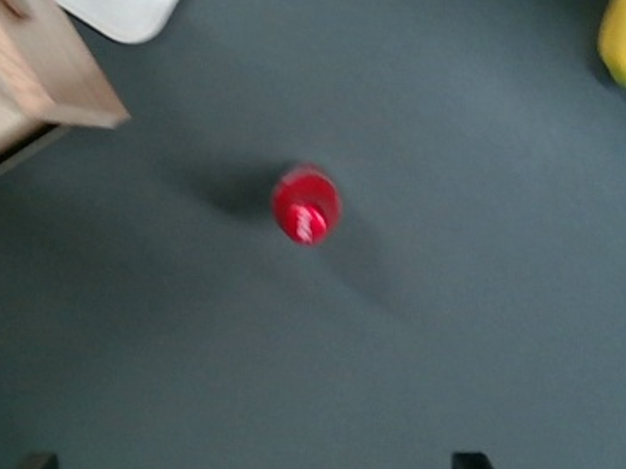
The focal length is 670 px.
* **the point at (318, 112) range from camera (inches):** 24.0
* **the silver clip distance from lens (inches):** no silver clip in view
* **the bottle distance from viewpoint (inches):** 17.9
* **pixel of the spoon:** spoon not found
